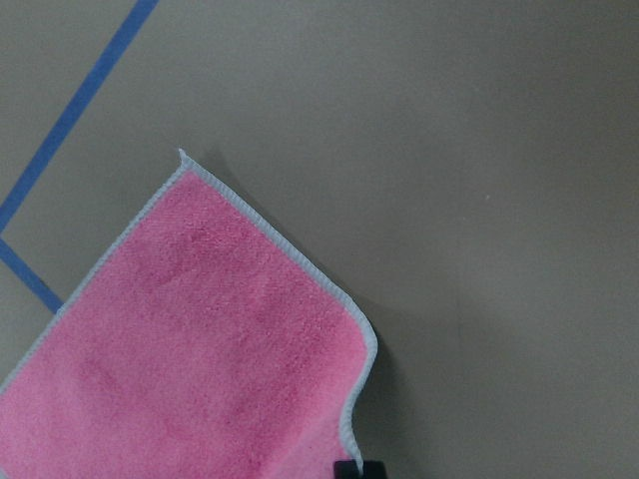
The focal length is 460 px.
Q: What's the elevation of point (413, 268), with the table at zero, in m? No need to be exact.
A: 0.00
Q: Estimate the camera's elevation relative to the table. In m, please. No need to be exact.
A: 0.24
